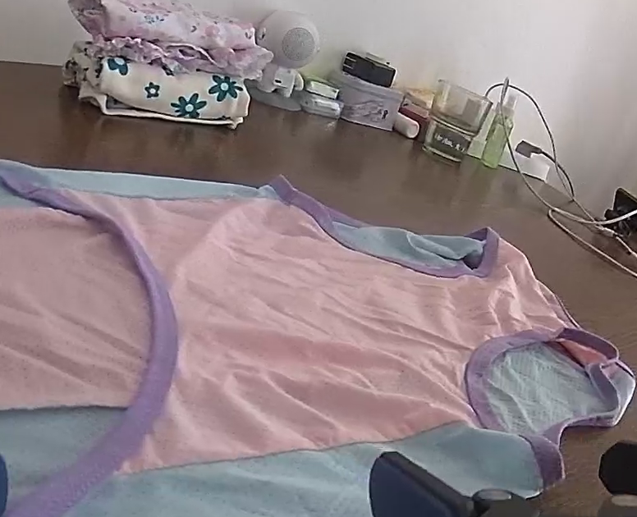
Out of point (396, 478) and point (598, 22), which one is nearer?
point (396, 478)

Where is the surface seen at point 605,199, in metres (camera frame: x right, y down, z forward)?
(0.814, -0.178, 1.578)

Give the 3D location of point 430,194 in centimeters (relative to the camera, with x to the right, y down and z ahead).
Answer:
(12.4, -7.0, 66.1)

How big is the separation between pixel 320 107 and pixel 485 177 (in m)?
0.264

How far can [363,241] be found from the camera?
42.9 cm

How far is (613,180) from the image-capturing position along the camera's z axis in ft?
5.125

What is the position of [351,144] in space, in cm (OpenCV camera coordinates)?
(4.3, -13.9, 74.2)

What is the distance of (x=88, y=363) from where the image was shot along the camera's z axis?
0.218 meters

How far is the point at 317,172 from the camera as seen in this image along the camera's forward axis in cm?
57.8

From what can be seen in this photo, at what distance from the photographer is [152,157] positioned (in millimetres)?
463

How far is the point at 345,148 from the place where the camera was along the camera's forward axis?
0.708 m

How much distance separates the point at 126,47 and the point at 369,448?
436 mm

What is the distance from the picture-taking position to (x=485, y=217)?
2.193 ft

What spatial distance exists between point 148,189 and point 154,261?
0.307ft

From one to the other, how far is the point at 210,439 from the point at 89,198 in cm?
19.5

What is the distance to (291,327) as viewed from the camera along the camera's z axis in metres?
0.297

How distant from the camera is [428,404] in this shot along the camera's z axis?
0.884ft

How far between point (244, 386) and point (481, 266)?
28.5cm

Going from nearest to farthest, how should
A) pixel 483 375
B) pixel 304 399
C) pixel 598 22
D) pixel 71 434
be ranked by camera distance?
pixel 71 434 → pixel 304 399 → pixel 483 375 → pixel 598 22

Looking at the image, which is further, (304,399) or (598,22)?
(598,22)

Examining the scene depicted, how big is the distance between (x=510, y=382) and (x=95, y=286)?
0.758 feet

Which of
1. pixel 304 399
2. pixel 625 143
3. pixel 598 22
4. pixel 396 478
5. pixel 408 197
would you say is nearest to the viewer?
pixel 396 478

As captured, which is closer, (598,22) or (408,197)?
(408,197)
